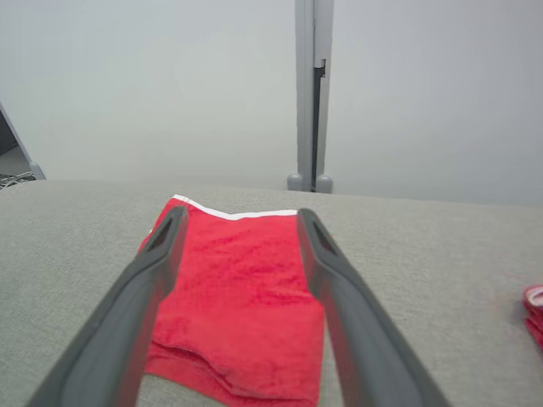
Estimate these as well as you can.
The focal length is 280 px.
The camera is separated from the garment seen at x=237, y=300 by 8.5 in.
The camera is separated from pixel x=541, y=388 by 7.4 in.
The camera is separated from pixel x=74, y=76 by 28.0 in.
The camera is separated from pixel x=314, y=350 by 7.3 in.
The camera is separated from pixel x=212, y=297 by 8.6 in.
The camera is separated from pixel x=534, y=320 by 8.7 in.
